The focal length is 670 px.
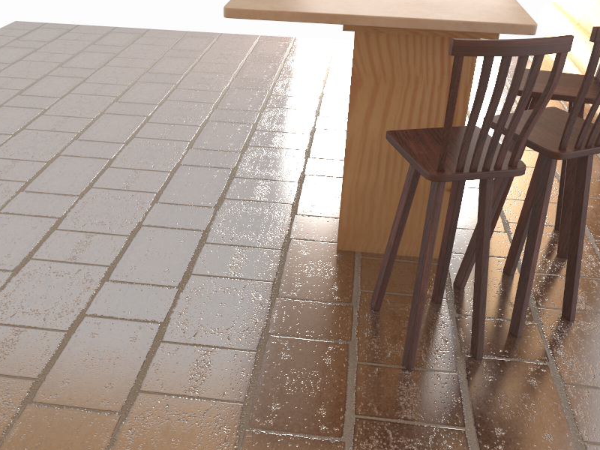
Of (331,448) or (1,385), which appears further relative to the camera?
(1,385)

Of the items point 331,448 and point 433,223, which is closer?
point 331,448

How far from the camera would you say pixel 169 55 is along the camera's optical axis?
657cm

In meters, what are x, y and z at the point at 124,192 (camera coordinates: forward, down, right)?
(3.95, -0.19, -1.05)

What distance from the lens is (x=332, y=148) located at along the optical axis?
4667 millimetres

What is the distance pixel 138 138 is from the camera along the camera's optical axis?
468cm

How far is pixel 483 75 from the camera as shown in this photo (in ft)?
6.83

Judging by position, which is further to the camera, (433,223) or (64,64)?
(64,64)

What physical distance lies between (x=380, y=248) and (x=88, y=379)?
5.26ft

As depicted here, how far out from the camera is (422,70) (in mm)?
2984

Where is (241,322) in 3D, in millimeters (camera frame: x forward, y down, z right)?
(2902, 430, -259)

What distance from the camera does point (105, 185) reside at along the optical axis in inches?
158

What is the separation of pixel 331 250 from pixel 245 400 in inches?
46.2

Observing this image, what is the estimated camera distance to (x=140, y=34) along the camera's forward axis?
7.22m

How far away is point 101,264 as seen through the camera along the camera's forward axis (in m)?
3.26

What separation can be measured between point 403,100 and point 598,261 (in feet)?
4.53

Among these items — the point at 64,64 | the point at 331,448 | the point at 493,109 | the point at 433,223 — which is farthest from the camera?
the point at 64,64

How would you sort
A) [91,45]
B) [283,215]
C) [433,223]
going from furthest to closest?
[91,45]
[283,215]
[433,223]

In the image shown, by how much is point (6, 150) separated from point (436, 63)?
9.69 ft

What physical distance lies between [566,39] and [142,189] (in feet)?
8.59

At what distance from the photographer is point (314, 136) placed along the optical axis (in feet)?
15.9

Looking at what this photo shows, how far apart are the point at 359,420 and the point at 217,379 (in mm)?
572

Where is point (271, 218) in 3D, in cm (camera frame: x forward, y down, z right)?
(374, -4, -16)
